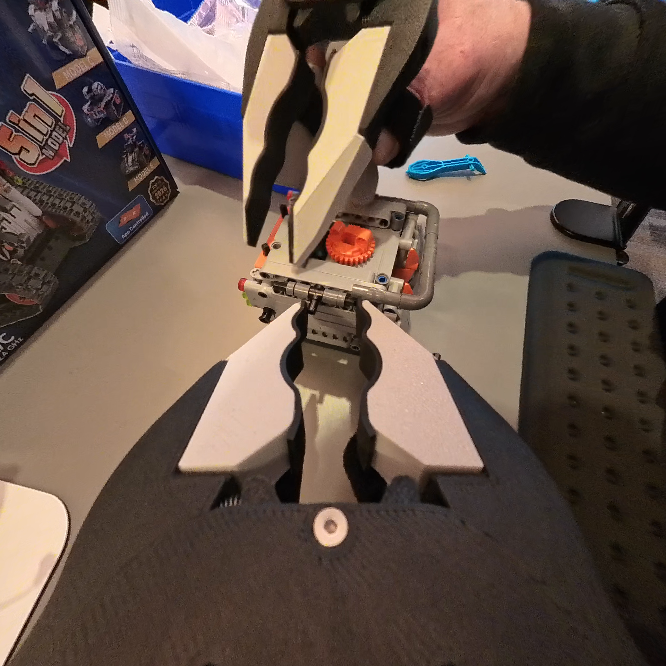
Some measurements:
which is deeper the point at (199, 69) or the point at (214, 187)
point at (214, 187)
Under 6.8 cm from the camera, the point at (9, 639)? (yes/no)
no
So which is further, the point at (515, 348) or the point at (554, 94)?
point at (515, 348)
